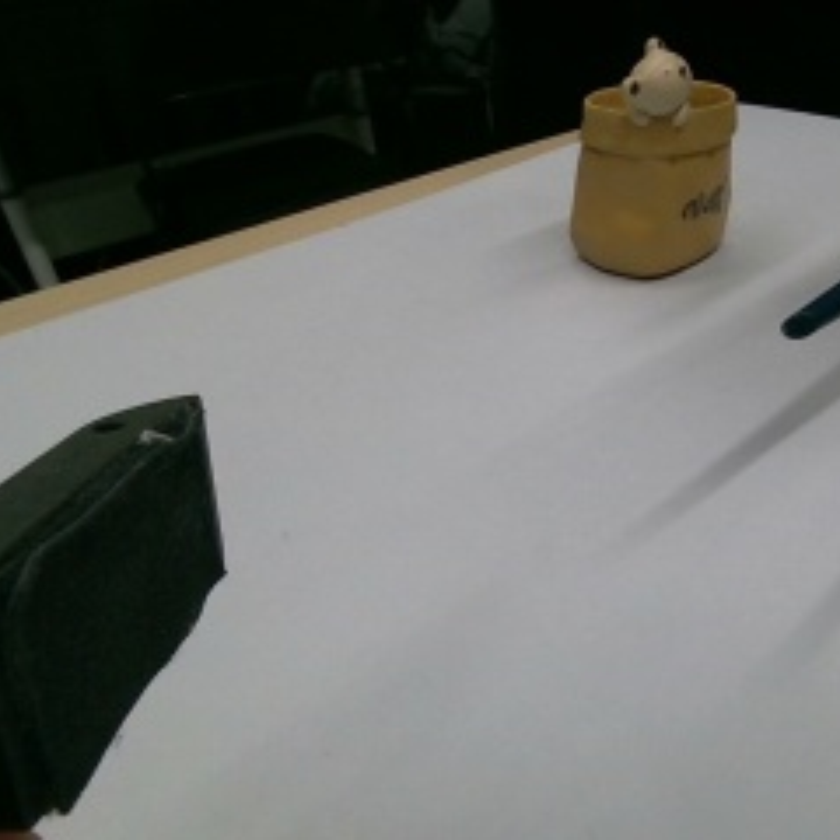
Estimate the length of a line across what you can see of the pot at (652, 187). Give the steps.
Real span ≈ 7.5 cm
Opposite edges: (577, 154), (730, 170)
Apparent span = √((730 - 577)² + (170 - 154)²) = 154 px
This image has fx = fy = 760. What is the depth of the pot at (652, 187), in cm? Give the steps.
Distance = focal length × real span / apparent span = 760 × 7.5 / 154 = 37.0 cm
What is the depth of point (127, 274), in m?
0.469
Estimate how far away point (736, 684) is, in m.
0.188
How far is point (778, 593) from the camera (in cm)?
21.1
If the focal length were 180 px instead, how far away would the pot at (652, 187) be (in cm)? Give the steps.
Distance = focal length × real span / apparent span = 180 × 7.5 / 154 = 8.8 cm
